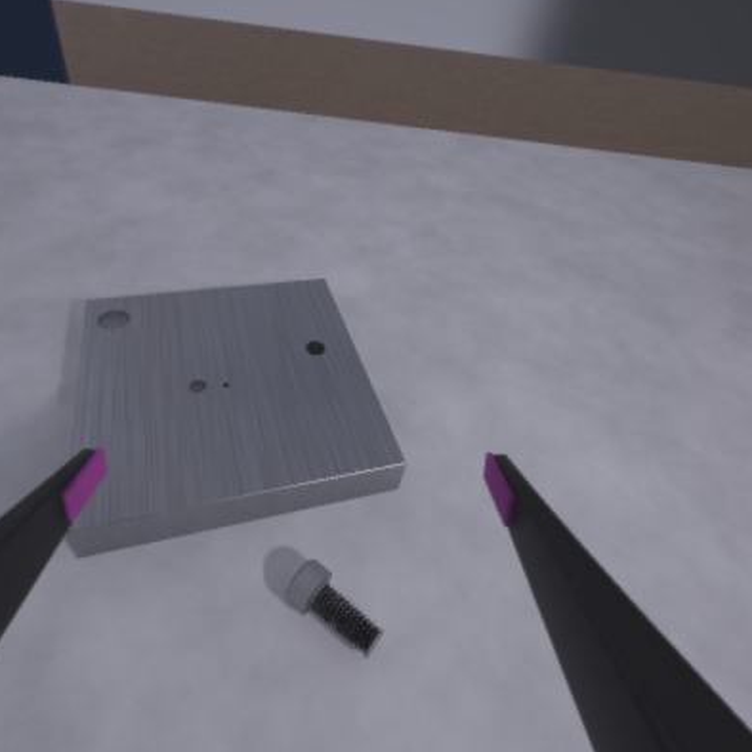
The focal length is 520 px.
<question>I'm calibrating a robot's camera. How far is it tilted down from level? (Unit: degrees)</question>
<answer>46°.</answer>
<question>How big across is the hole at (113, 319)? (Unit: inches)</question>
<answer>0.9 inches.</answer>
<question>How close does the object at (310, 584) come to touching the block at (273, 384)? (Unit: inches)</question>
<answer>1.5 inches.</answer>
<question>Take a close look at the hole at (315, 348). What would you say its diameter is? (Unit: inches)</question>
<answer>0.6 inches.</answer>
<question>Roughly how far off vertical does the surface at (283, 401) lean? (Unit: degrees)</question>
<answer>90°.</answer>
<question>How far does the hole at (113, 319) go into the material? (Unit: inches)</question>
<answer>0.2 inches.</answer>
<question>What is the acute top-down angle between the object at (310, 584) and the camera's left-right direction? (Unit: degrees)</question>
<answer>34°.</answer>
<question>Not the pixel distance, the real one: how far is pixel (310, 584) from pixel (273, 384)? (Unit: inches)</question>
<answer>5.1 inches.</answer>
